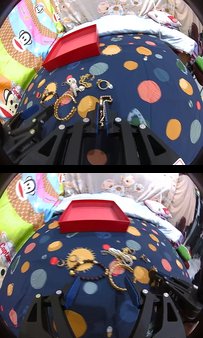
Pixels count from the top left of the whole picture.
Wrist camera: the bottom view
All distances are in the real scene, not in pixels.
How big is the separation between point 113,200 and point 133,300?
0.96m

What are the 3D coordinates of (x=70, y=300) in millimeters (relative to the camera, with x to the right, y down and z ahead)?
(-33, 47, 67)

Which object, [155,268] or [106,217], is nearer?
[155,268]

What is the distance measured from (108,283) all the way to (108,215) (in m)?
0.32

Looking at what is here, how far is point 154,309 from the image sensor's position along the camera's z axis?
0.10 m

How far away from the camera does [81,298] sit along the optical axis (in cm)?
11.6

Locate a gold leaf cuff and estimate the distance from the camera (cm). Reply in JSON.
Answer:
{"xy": [111, 281], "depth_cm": 13.8}

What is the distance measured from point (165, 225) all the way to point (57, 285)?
75.4cm

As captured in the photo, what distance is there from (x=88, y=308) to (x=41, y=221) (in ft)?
1.40

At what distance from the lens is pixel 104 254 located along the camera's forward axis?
18.9 cm

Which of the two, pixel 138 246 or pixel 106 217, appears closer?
pixel 138 246

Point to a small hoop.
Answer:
[61,263]

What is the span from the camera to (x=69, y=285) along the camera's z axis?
0.267 feet

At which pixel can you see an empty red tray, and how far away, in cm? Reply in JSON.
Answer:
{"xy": [93, 223], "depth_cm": 22.7}

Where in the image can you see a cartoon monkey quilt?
(20,214)

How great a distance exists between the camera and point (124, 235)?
255mm

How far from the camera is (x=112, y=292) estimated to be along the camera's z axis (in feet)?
0.42

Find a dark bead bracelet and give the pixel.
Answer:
[93,274]

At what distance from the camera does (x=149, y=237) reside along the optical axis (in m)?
0.28

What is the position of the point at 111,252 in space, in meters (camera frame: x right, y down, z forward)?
(0.025, -0.007, 0.192)

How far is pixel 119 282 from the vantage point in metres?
0.14

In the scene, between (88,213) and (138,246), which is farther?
(88,213)
